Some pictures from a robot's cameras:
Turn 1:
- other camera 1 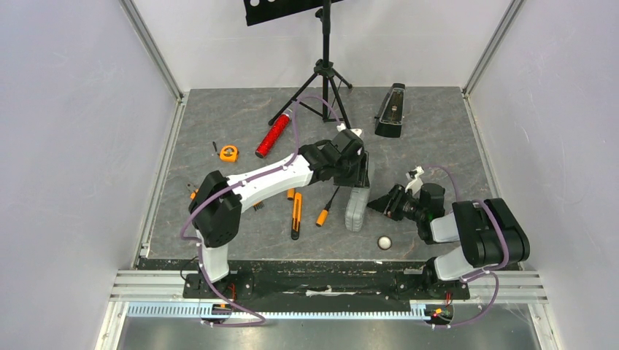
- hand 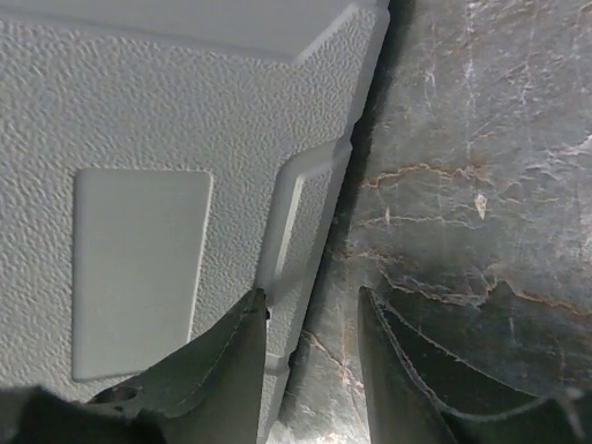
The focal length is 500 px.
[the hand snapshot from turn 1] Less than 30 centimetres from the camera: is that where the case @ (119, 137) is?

Yep

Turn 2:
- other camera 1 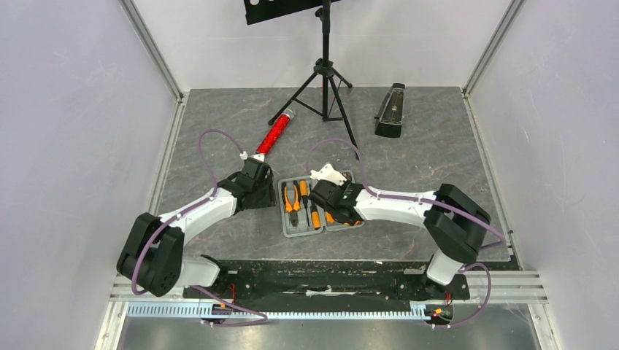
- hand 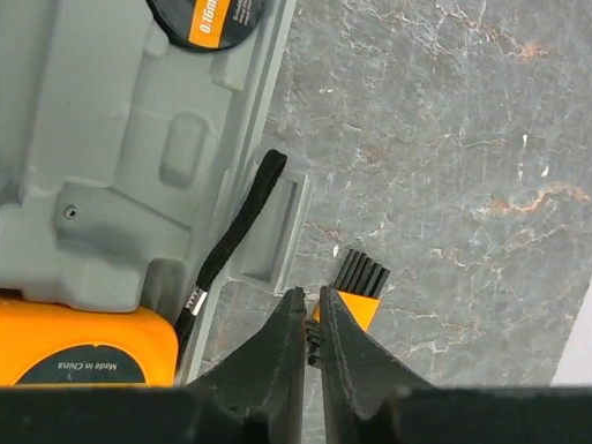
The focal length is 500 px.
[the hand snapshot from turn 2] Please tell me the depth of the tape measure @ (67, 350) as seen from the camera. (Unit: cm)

Around 14 centimetres

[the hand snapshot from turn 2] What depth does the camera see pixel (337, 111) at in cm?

Around 22 centimetres

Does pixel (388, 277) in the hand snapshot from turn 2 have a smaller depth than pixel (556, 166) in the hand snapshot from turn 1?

Nope

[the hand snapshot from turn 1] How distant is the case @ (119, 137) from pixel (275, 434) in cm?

Around 15 centimetres

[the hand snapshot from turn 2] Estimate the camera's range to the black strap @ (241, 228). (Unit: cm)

Around 17 centimetres

